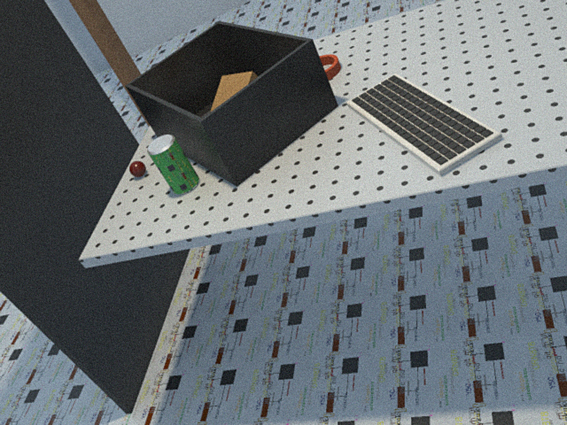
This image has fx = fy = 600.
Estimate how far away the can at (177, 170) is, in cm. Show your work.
Actual size: about 13.4 cm
Edge pixels: (156, 138), (191, 191)
Apparent size = sqrt((191 - 156)^2 + (191 - 138)^2) = 64 px
Depth = focal length * actual size / apparent size = 600 * 13.4 / 64 = 125.6 cm
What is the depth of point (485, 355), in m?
1.432
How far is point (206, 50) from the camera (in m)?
1.541
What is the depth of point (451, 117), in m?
1.128
